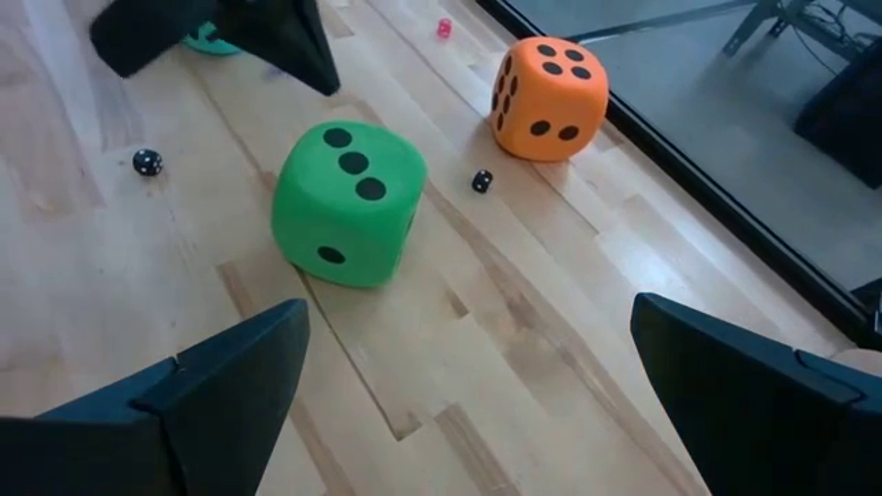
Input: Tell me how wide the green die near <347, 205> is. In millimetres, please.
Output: around 78 millimeters
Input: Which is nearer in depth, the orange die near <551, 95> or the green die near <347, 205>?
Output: the green die
